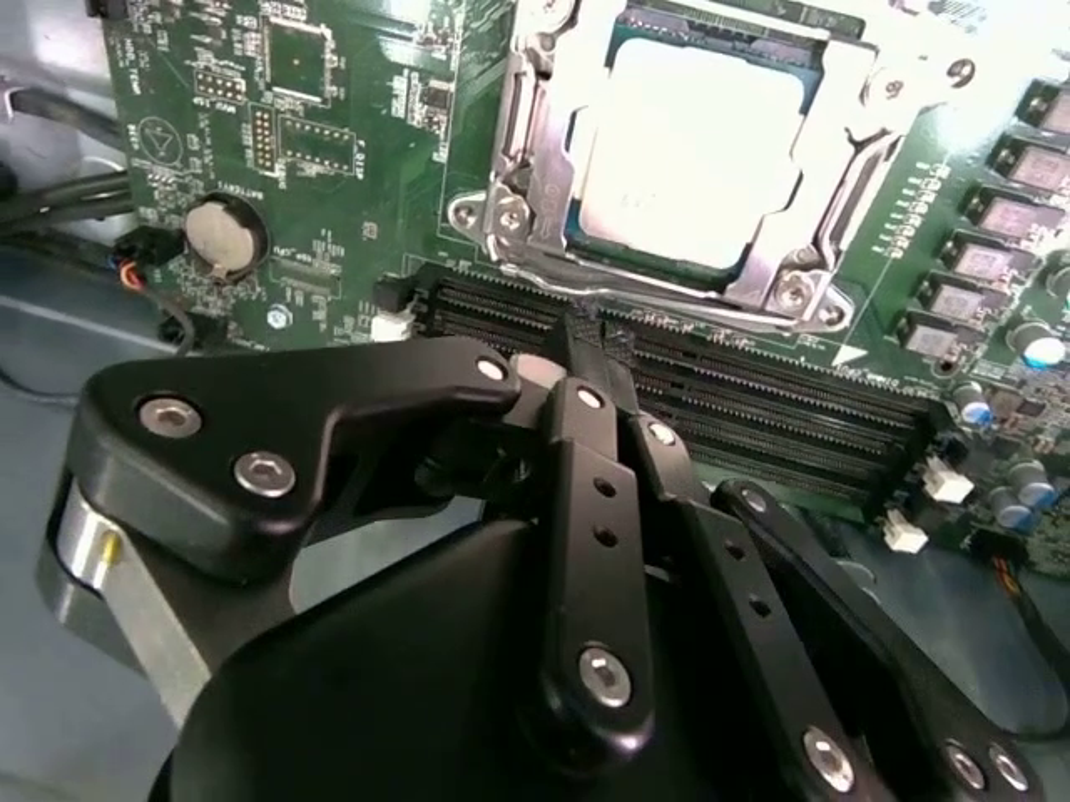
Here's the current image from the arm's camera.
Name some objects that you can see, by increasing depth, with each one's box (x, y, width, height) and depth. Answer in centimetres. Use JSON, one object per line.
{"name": "silver CPU processor", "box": [448, 0, 525, 332], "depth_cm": 14.1}
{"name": "green motherboard", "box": [105, 0, 965, 573], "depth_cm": 16.1}
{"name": "black cable", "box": [0, 368, 79, 40], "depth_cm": 17.6}
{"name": "black cable", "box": [137, 287, 60, 71], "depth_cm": 18.6}
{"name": "black cable", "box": [10, 87, 114, 63], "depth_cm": 19.0}
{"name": "black cable", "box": [0, 192, 135, 45], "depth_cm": 19.8}
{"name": "black cable", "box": [0, 170, 130, 52], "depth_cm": 20.1}
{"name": "black cable", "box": [0, 231, 115, 53], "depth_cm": 21.9}

